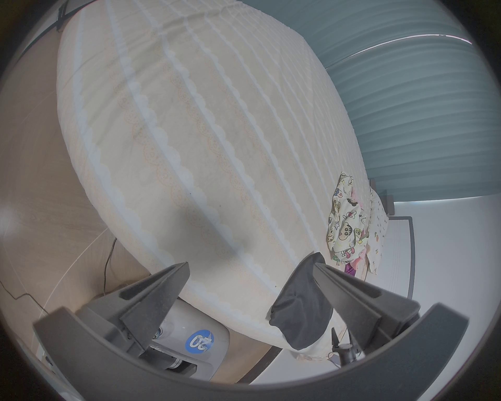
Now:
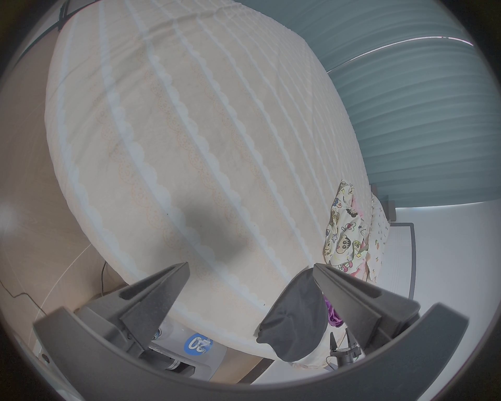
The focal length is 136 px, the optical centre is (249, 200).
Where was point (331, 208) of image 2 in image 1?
[332, 198]
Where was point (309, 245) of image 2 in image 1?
[313, 230]
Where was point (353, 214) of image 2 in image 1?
[353, 204]
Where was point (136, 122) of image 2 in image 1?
[159, 109]
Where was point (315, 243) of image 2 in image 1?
[319, 230]
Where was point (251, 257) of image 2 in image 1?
[264, 237]
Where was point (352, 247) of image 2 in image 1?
[354, 234]
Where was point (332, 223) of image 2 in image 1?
[334, 212]
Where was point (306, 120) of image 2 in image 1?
[308, 115]
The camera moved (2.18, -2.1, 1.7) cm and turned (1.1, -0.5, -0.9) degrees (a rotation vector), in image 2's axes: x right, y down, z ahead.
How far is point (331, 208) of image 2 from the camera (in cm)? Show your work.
Same point in image 1: (332, 198)
Lens distortion: too large to triangulate
Depth by eye ≈ 38.5 cm
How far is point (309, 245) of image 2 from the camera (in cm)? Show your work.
Same point in image 1: (313, 230)
Lens distortion: too large to triangulate
Depth by eye ≈ 29.7 cm
